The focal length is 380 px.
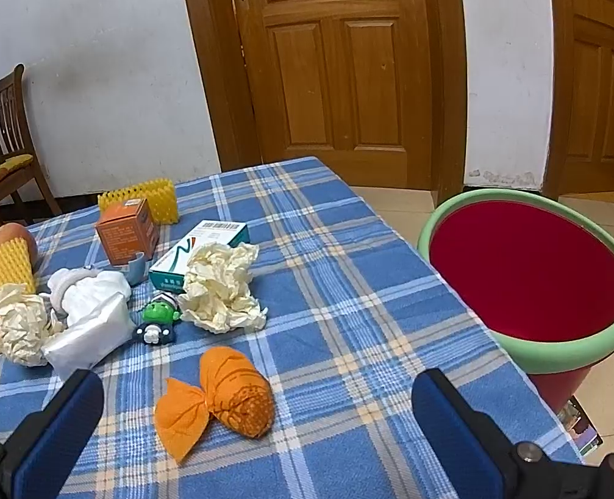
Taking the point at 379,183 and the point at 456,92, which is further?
the point at 379,183

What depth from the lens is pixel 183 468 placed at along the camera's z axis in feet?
0.536

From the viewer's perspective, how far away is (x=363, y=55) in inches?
53.68

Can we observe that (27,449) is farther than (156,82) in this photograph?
No

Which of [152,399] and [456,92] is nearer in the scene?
[152,399]

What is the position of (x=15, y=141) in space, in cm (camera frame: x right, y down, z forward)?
(-145.7, -58.0, 142.4)

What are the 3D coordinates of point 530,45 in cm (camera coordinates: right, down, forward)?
(81.4, -71.5, 100.6)

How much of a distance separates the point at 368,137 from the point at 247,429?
1537 mm

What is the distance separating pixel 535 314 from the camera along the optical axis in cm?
45.7

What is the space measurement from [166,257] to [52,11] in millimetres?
1708

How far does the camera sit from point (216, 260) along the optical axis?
249 millimetres

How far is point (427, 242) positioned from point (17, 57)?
2.022 metres

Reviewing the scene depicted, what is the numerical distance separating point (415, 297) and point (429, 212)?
4.237 feet

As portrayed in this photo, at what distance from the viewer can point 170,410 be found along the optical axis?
181 millimetres

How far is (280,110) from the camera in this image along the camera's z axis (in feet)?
5.160

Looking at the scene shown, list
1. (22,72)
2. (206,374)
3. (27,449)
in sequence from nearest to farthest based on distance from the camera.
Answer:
1. (27,449)
2. (206,374)
3. (22,72)

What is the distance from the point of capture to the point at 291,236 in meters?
0.347

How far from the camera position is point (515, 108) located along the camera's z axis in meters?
1.154

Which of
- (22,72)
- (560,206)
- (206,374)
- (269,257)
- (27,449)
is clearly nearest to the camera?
(27,449)

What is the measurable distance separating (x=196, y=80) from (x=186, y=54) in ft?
0.380

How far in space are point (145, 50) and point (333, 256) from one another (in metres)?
1.406

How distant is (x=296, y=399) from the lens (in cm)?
20.0

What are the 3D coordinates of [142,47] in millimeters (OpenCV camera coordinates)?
(-633, -831, 1247)
